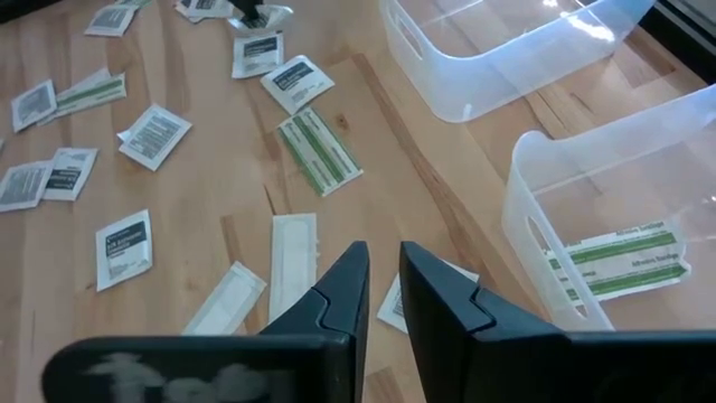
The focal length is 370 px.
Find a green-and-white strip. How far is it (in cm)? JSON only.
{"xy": [324, 158], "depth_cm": 31.1}
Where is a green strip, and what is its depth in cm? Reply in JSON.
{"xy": [307, 132], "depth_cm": 32.5}
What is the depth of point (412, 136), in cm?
30.7
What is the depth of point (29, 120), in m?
0.387
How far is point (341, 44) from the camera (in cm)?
36.5
